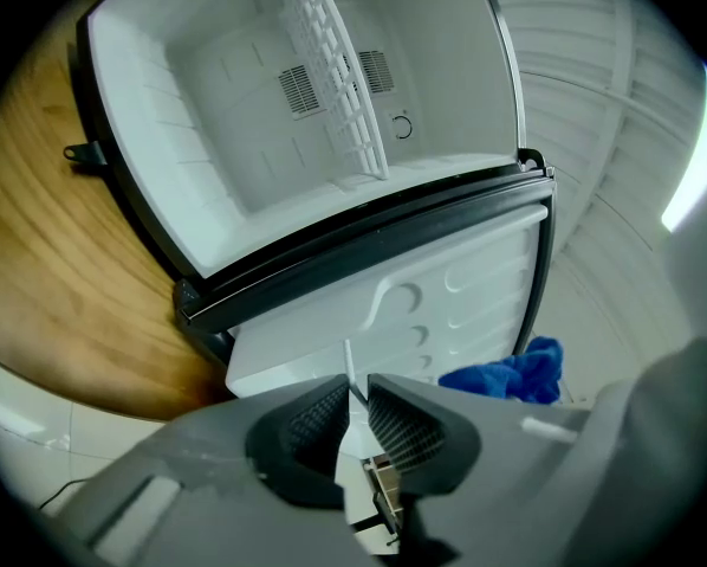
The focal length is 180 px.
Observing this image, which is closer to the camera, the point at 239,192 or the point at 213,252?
the point at 213,252

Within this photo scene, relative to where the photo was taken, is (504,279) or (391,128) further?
(391,128)

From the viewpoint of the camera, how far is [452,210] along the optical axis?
5.33 inches

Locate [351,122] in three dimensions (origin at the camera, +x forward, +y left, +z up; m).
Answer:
(0.161, 0.003, 0.181)

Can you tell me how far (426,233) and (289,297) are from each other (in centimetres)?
12.4

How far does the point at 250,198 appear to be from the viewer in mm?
293

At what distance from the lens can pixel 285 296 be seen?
0.464 feet

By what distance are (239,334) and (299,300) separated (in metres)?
0.066

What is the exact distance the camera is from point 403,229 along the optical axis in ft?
0.442

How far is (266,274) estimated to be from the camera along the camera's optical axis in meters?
0.138

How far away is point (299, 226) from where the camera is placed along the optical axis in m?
0.161

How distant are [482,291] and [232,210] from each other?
38.1 centimetres

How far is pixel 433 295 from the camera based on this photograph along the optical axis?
17.8 centimetres

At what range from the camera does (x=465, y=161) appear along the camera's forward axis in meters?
0.166

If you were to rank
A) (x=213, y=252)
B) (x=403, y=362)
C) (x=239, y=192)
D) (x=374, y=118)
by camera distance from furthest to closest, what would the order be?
(x=239, y=192)
(x=403, y=362)
(x=213, y=252)
(x=374, y=118)

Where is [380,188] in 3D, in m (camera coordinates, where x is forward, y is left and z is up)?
(0.161, -0.026, 0.092)

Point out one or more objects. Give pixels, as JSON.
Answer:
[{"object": "thin white door lip", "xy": [350, 368]}]

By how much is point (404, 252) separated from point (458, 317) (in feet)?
0.419
